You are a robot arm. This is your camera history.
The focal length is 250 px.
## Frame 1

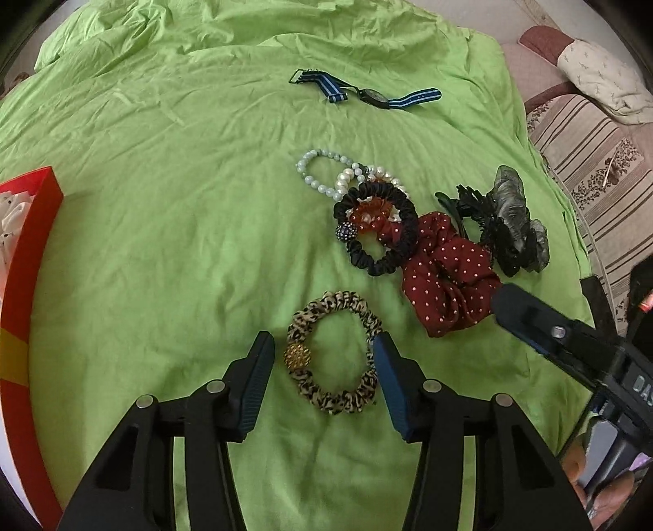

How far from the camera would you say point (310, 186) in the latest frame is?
6.4 inches
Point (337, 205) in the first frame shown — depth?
6.1 inches
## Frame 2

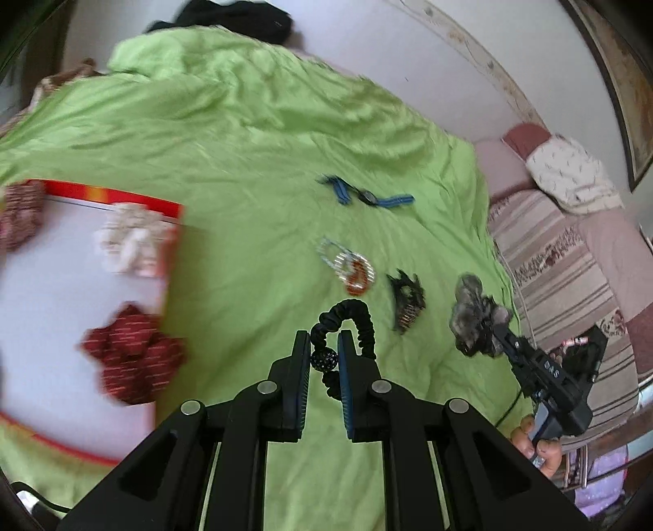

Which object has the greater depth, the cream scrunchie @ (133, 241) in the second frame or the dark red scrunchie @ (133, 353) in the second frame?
the cream scrunchie
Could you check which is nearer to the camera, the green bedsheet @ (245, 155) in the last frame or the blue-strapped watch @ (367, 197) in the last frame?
the green bedsheet
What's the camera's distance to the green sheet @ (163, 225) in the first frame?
4.6 inches
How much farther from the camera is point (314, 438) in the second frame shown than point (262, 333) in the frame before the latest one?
3.6 inches
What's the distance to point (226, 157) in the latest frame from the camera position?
14.1 inches
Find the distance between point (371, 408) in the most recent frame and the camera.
2.8 inches
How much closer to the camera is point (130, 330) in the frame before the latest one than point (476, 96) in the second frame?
21.0 inches
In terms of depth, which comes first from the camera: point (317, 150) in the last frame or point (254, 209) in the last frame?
point (254, 209) in the last frame
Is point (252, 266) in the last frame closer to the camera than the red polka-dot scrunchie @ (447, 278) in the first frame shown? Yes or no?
no
